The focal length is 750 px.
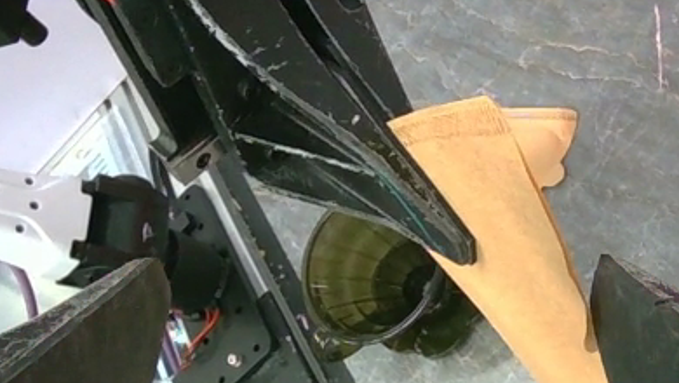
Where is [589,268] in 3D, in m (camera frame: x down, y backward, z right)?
(0.049, -0.467, 0.159)

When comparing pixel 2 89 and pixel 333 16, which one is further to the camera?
pixel 2 89

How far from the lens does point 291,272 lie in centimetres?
61.2

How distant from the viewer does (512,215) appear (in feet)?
0.667

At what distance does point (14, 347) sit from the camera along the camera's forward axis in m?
0.101

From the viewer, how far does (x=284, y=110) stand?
9.01 inches

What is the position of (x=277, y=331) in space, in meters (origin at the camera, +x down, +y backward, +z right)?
(0.110, -0.593, -0.047)

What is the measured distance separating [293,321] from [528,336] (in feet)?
1.280

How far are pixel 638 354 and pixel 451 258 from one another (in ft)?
0.318

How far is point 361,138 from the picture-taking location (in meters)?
0.203

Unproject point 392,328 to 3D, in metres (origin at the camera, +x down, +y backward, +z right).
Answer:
(0.081, -0.444, 0.032)

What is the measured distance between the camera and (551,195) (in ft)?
1.639

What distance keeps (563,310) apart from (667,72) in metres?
0.333

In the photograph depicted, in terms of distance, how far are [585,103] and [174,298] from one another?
349 mm

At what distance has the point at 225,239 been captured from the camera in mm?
654

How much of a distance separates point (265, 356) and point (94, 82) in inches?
16.67

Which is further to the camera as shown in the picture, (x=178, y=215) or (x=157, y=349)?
(x=178, y=215)

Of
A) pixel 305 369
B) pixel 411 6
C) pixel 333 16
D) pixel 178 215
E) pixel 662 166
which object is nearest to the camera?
pixel 333 16

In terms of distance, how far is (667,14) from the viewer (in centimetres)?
49.6

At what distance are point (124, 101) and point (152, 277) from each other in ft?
2.406

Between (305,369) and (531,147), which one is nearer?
(531,147)

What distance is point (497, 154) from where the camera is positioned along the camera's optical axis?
199 millimetres

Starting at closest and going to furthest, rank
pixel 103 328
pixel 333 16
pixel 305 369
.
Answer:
1. pixel 103 328
2. pixel 333 16
3. pixel 305 369
